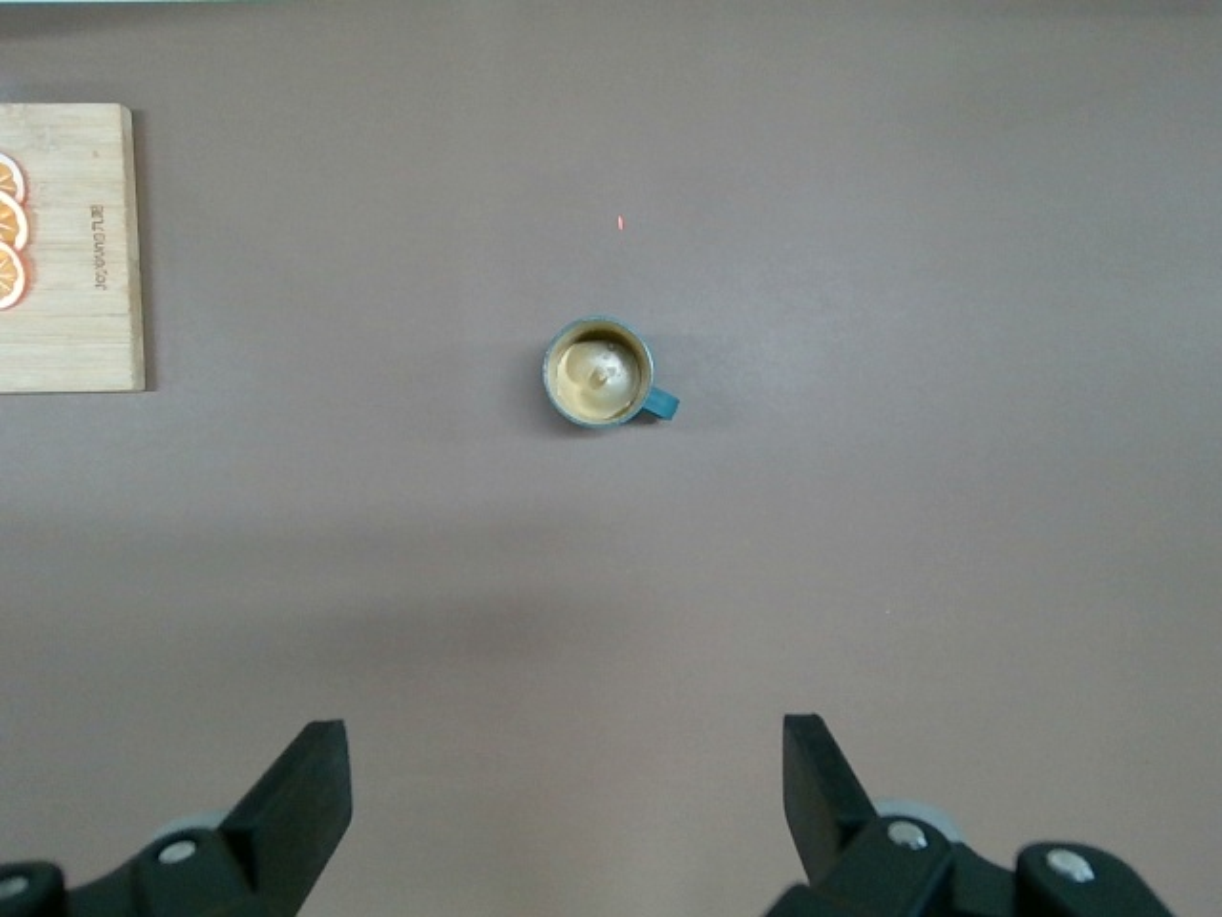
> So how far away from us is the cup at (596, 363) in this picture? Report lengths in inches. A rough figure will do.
24 in
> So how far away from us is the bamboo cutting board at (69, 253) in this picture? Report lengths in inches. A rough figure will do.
24 in
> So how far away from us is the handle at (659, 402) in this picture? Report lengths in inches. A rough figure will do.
24 in
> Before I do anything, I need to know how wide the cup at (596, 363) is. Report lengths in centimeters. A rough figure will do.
9 cm
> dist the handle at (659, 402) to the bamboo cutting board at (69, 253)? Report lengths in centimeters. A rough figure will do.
51 cm
